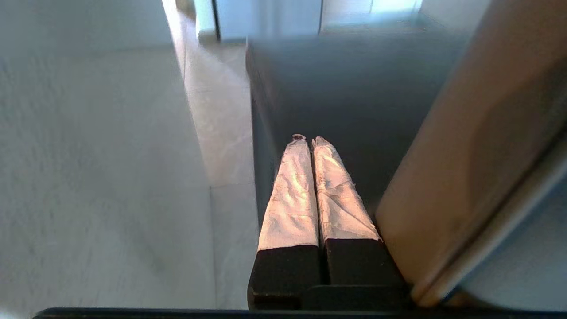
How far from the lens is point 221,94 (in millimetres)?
1377

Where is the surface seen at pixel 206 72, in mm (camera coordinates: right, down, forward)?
(-420, -476, 1512)

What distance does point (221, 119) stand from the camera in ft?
4.059

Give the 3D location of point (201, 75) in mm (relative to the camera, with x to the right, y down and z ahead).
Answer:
(-441, -459, 1495)

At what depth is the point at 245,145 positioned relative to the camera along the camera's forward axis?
1.130 m

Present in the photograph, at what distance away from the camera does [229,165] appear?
1.048m

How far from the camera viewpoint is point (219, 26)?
1.669m

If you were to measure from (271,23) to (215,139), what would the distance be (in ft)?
3.168

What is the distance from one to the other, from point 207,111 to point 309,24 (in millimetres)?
964

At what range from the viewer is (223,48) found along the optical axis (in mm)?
1727

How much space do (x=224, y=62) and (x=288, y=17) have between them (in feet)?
1.615

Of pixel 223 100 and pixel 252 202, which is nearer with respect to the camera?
pixel 252 202

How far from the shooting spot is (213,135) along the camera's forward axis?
45.83 inches

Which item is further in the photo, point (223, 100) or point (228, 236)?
point (223, 100)

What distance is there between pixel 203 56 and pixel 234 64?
0.655ft

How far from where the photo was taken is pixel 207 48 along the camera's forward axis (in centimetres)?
172.6
